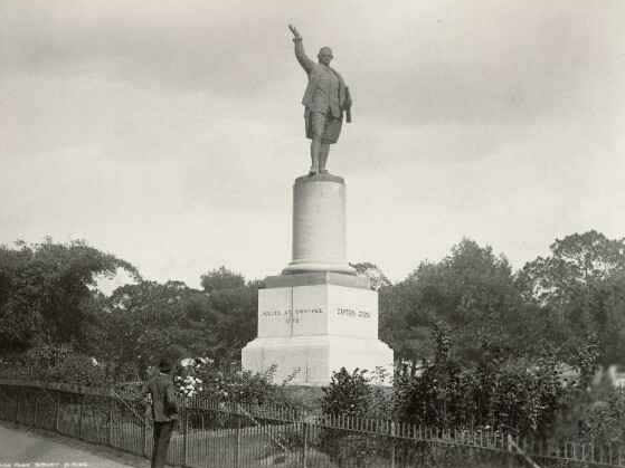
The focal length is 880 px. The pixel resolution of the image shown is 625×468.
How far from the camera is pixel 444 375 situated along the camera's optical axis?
37.1ft

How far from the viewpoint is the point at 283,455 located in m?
11.6

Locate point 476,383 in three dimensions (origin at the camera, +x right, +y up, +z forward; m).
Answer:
(2.10, -1.91, 11.14)

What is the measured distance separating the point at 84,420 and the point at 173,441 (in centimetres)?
305

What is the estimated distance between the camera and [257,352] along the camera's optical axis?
18.8 meters

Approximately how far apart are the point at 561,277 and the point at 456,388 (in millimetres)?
45037

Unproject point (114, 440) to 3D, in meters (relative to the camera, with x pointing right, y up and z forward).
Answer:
(-3.33, -3.48, 14.73)

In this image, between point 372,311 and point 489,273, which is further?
point 489,273

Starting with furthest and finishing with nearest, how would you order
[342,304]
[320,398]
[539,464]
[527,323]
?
[527,323] → [342,304] → [320,398] → [539,464]

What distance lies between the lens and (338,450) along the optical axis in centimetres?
1062

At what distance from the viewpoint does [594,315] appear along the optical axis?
118ft

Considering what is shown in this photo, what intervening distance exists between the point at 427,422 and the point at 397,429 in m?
1.42

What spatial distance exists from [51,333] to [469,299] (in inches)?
1269

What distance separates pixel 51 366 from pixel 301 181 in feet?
27.5

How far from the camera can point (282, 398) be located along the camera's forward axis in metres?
15.6

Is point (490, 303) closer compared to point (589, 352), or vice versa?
point (589, 352)

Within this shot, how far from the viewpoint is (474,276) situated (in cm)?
5801

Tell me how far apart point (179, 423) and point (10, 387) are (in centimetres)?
672

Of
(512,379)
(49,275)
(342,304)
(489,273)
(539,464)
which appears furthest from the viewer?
(489,273)

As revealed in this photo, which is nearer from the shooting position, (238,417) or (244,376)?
(238,417)

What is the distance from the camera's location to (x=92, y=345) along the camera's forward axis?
34.4m

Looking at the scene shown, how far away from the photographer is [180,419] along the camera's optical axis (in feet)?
43.3

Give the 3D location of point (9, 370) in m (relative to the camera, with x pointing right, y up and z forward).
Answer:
(-7.81, -3.51, 22.58)
